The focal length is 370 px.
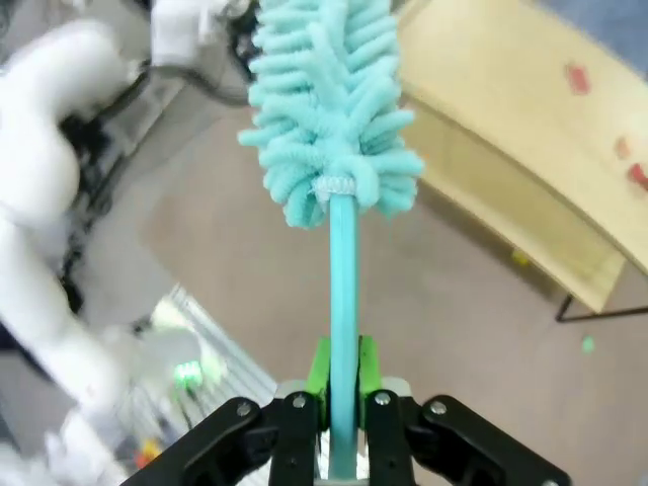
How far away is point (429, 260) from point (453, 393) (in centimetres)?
22.5

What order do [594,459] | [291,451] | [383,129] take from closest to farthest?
[291,451], [383,129], [594,459]

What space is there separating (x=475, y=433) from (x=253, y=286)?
64.5 centimetres

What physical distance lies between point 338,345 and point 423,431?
41 mm

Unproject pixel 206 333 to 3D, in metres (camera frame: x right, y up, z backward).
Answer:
(-0.224, -0.164, -0.724)

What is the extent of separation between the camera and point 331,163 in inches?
4.94

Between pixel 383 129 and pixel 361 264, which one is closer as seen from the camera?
pixel 383 129

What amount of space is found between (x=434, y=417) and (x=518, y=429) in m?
0.55

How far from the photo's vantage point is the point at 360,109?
0.398ft

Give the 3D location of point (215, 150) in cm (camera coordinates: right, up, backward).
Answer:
(-22.9, 23.5, -80.3)

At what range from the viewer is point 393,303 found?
61.0cm

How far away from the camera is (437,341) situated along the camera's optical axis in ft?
1.87

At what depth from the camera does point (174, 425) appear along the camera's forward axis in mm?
741

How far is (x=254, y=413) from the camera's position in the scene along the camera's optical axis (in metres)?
0.10

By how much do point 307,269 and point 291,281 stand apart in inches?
1.51

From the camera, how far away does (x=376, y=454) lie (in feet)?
0.27

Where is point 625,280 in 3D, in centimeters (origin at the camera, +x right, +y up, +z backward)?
(52.1, -4.6, -46.4)

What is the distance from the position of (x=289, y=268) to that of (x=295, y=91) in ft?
1.86

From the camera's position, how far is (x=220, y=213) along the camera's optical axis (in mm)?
767

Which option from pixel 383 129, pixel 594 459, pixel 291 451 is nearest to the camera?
pixel 291 451

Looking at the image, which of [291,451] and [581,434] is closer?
[291,451]

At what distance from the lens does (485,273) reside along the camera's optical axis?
1.842ft

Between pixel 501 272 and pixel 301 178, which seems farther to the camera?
pixel 501 272
